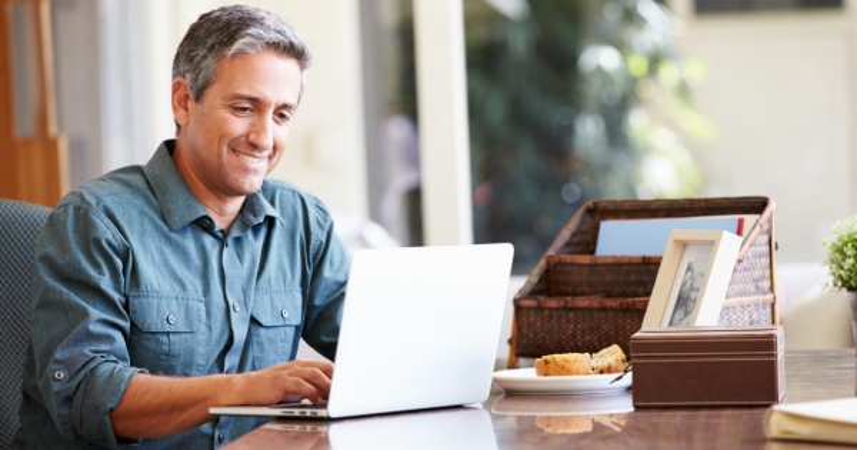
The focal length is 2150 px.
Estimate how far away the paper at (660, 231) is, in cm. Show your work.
Endpoints: (596, 239), (749, 233)
Actual span: about 25.0 cm
Span in the image = sqrt((749 - 596)^2 + (239 - 233)^2) = 153 px
Depth = focal length * actual span / span in the image = 2150 * 25.0 / 153 = 351.3 cm
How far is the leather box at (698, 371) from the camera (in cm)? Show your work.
Endpoints: (631, 367), (784, 365)
Actual span: about 20.5 cm
Span in the image = sqrt((784 - 631)^2 + (367 - 365)^2) = 153 px
Depth = focal length * actual span / span in the image = 2150 * 20.5 / 153 = 288.1 cm
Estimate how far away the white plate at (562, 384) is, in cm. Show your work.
Endpoints: (493, 380), (632, 383)
Actual span: about 20.0 cm
Span in the image = sqrt((632 - 493)^2 + (383 - 380)^2) = 139 px
Depth = focal length * actual span / span in the image = 2150 * 20.0 / 139 = 309.4 cm
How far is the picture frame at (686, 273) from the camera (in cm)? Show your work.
Endpoints: (708, 230), (678, 327)
Actual span: about 15.3 cm
Span in the image = sqrt((708 - 678)^2 + (327 - 230)^2) = 102 px
Depth = focal length * actual span / span in the image = 2150 * 15.3 / 102 = 322.5 cm
